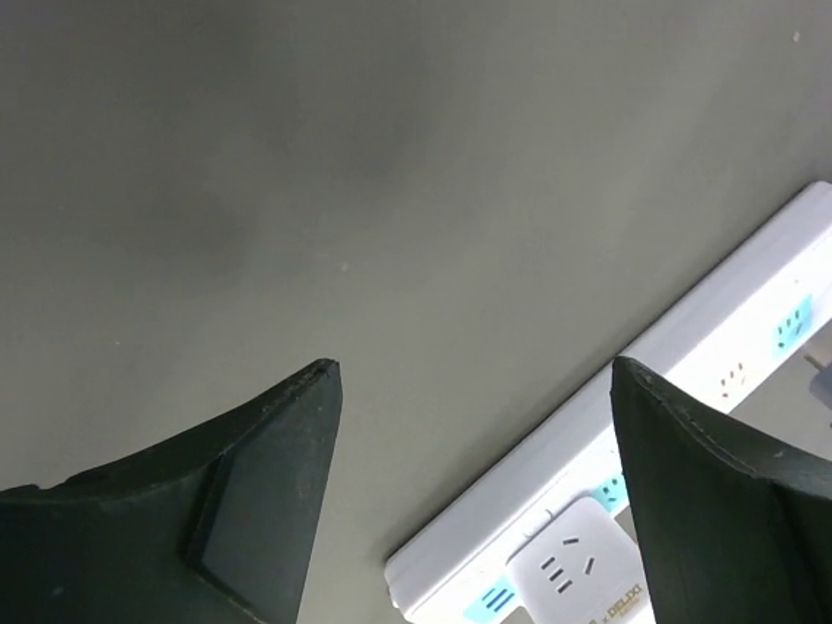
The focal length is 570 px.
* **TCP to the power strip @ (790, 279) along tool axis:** 11 centimetres
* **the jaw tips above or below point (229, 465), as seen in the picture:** above
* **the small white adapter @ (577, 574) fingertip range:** 15 centimetres
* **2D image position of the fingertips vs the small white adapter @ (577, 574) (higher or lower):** higher
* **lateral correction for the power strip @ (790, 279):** right
